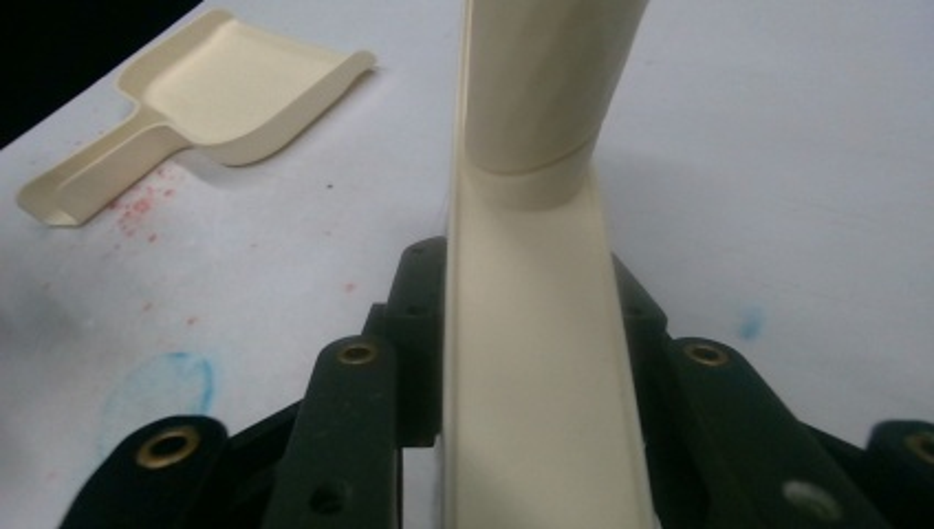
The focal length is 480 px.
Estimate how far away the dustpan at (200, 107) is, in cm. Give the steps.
Actual size ≈ 18.3 cm
Opposite edges: (31, 215), (301, 44)
Size in pixels = √((301 - 31)² + (215 - 44)²) = 320 px
Distance = focal length × actual size / size in pixels = 480 × 18.3 / 320 = 27.4 cm
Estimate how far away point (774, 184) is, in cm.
16.9
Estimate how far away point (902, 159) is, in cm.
16.2
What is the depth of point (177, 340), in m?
0.196
